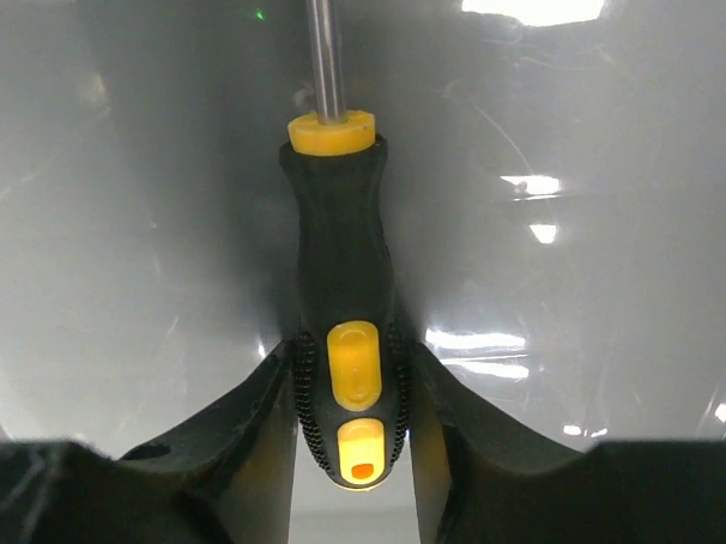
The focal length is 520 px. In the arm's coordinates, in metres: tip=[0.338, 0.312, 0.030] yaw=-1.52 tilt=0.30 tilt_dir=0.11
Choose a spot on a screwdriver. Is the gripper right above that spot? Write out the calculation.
Screwdriver: pixel (350, 360)
Where the gripper would land: (355, 350)
Gap right in the image: about 0.000 m
Gap up in the image: about 0.021 m
Image right, in the arm's axes = (cos(yaw), sin(yaw)) = (cos(-1.52), sin(-1.52)) = (0.051, -0.999)
Image up, in the arm's axes = (-sin(yaw), cos(yaw)) = (0.999, 0.051)
Move = gap right * image right + gap up * image up = 0.000 * (0.051, -0.999) + 0.021 * (0.999, 0.051) = (0.021, 0.001) m
New position = tip + move = (0.338, 0.312) + (0.021, 0.001) = (0.359, 0.313) m
Distance to move = sqrt(0.021^2 + 0.001^2) = 0.021 m
Lined up (within 0.02 m)? 0.021 >= 0.02, so no
